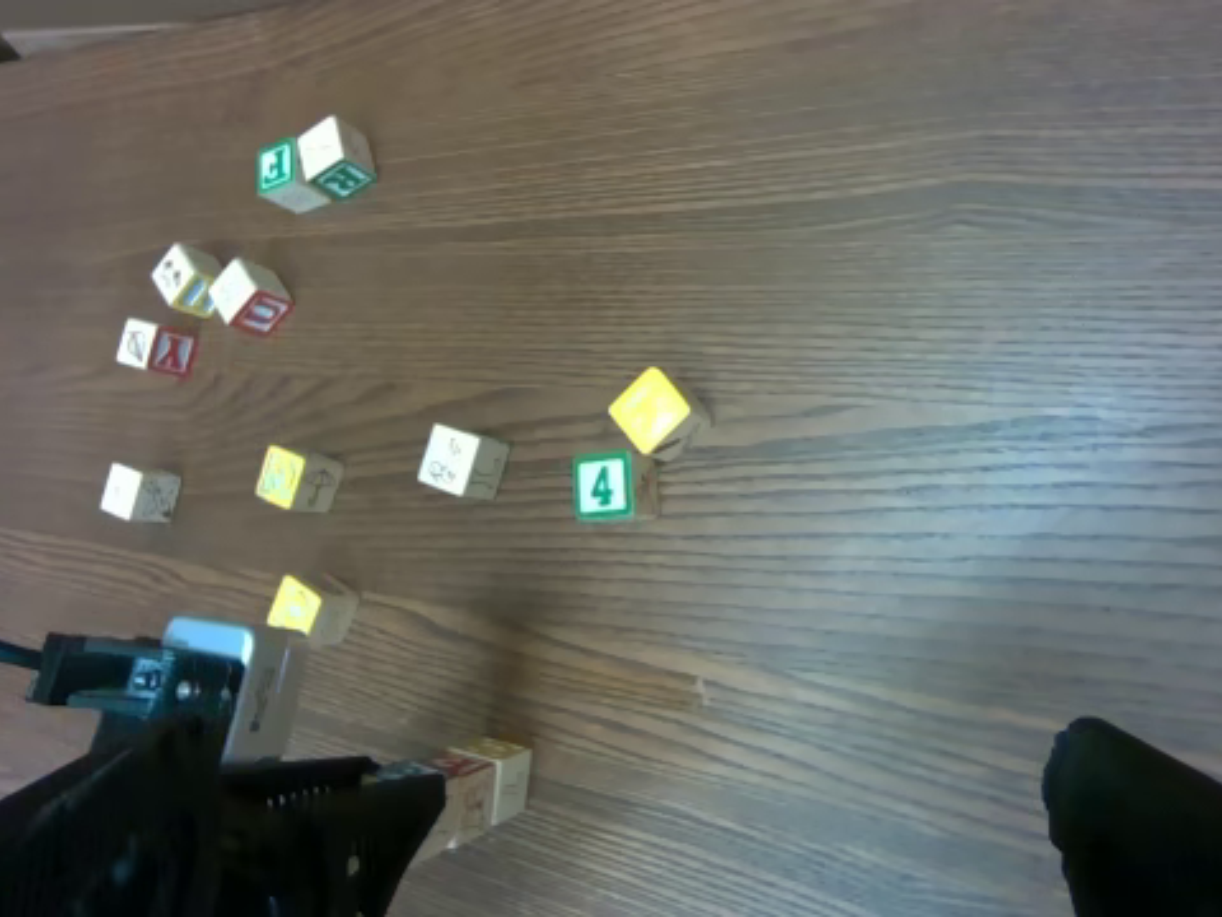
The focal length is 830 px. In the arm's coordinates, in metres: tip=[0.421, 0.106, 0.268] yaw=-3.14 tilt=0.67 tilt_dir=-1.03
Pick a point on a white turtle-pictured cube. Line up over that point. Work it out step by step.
White turtle-pictured cube: at (462, 469)
Where the gripper would land: (902, 620)
Offset right in the picture ≈ -0.205 m
Offset up in the picture ≈ 0.068 m
Picture right, in the arm's axes = (cos(yaw), sin(yaw)) = (cos(-3.14), sin(-3.14)) = (-1.000, -0.002)
Picture up, in the arm's axes = (-sin(yaw), cos(yaw)) = (0.002, -1.000)
Move = offset right × picture right + offset up × picture up = -0.205 × (-1.000, -0.002) + 0.068 × (0.002, -1.000) = (0.205, -0.068) m
Goal = tip + move = (0.421, 0.106) + (0.205, -0.068) = (0.626, 0.038) m
Distance to move = √(0.205² + (-0.068)²) = 0.216 m
Lined up to begin with (within 0.02 m)? 0.216 ≥ 0.02, so no
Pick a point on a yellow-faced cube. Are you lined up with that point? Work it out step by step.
Yellow-faced cube: at (658, 416)
Where the gripper would land: (902, 620)
Offset right in the picture ≈ -0.099 m
Offset up in the picture ≈ 0.088 m
Picture right, in the arm's axes = (cos(yaw), sin(yaw)) = (cos(-3.14), sin(-3.14)) = (-1.000, -0.002)
Picture up, in the arm's axes = (-sin(yaw), cos(yaw)) = (0.002, -1.000)
Move = offset right × picture right + offset up × picture up = -0.099 × (-1.000, -0.002) + 0.088 × (0.002, -1.000) = (0.099, -0.088) m
Goal = tip + move = (0.421, 0.106) + (0.099, -0.088) = (0.520, 0.018) m
Distance to move = √(0.099² + (-0.088)²) = 0.132 m
Lined up (within 0.02 m)? 0.132 ≥ 0.02, so no
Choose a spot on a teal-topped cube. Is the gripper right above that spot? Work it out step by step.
Teal-topped cube: at (614, 475)
Where the gripper would land: (902, 620)
Offset right in the picture ≈ -0.120 m
Offset up in the picture ≈ 0.062 m
Picture right, in the arm's axes = (cos(yaw), sin(yaw)) = (cos(-3.14), sin(-3.14)) = (-1.000, -0.002)
Picture up, in the arm's axes = (-sin(yaw), cos(yaw)) = (0.002, -1.000)
Move = offset right × picture right + offset up × picture up = -0.120 × (-1.000, -0.002) + 0.062 × (0.002, -1.000) = (0.120, -0.062) m
Goal = tip + move = (0.421, 0.106) + (0.120, -0.062) = (0.541, 0.044) m
Distance to move = √(0.120² + (-0.062)²) = 0.135 m
Lined up (within 0.02 m)? 0.135 ≥ 0.02, so no
